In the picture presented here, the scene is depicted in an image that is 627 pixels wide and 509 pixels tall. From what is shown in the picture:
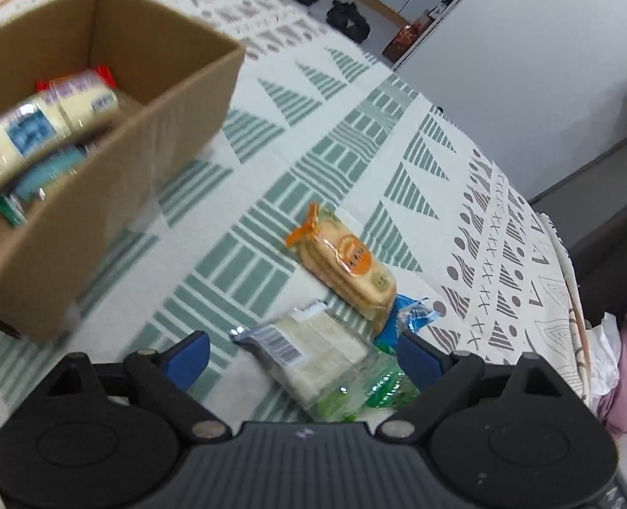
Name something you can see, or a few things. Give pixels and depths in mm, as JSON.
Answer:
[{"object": "orange cracker pack", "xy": [344, 262], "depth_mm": 222}, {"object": "patterned bedspread", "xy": [329, 134], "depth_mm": 316}, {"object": "blue pack", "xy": [411, 316], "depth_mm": 229}, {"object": "cardboard box", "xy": [147, 134], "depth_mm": 123}]

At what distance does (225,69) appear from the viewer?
6.16 inches

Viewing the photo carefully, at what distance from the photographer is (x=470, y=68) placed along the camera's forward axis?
1.078 metres

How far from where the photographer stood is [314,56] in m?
0.379

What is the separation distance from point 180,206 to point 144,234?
0.034 meters

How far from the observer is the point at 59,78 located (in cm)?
17.3

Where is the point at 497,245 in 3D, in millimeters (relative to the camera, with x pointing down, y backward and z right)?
(-12, -377, 243)

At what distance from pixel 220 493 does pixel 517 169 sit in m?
1.665

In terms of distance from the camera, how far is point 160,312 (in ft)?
0.567

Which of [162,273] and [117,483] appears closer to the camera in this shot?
[117,483]

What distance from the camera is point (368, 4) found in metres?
1.890

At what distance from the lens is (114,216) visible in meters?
0.136

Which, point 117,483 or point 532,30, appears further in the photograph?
point 532,30

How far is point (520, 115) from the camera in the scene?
1.103m

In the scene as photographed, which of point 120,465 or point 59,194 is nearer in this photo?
point 120,465

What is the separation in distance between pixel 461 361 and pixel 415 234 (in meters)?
0.233

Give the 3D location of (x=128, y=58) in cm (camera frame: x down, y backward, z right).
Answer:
(-15.4, -18.5, -14.3)

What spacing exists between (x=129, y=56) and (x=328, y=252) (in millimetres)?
218
